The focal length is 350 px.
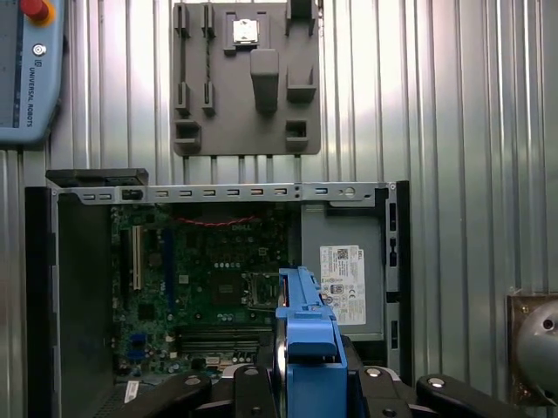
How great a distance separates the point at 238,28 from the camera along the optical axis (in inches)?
18.64

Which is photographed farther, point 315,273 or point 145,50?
point 145,50

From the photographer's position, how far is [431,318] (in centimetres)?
49.1

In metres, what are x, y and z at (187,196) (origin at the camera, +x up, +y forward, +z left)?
(0.016, 0.317, 0.085)

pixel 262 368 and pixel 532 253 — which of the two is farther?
pixel 532 253

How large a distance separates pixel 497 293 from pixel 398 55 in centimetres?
37.3

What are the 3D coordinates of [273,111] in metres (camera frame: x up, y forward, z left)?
(0.143, 0.486, 0.008)

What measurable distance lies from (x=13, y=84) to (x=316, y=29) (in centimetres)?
42.0

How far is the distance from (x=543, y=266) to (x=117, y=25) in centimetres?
70.7

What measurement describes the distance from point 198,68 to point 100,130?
165mm

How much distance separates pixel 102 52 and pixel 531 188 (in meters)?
0.650

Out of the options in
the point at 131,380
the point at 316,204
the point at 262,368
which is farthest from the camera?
the point at 131,380

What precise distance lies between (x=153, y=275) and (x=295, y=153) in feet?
0.851

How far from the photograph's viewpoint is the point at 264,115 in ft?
1.594

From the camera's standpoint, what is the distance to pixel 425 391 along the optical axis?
0.104 m

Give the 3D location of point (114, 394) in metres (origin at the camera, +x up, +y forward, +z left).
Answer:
(-0.240, 0.452, 0.218)

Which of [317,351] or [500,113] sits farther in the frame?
[500,113]

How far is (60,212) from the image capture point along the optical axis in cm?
33.0

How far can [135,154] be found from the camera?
0.489m

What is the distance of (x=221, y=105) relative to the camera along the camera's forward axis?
0.484 meters

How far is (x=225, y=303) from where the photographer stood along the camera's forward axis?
1.549ft

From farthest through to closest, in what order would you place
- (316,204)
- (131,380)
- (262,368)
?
1. (131,380)
2. (316,204)
3. (262,368)

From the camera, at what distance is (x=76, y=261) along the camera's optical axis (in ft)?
1.196
